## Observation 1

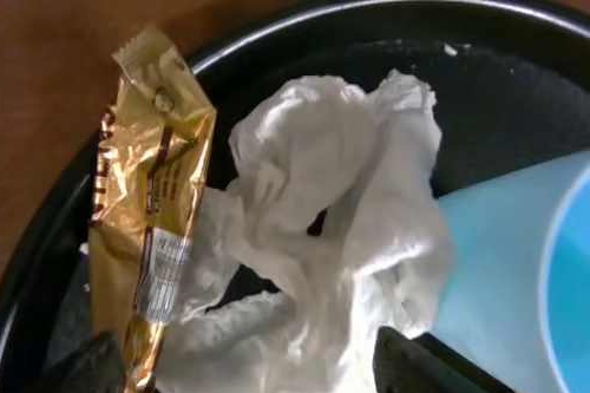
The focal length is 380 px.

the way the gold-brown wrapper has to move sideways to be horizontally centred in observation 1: right.
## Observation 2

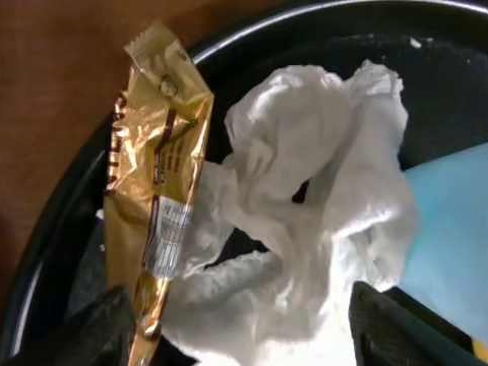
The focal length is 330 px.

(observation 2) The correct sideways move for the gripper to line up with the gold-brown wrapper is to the left.
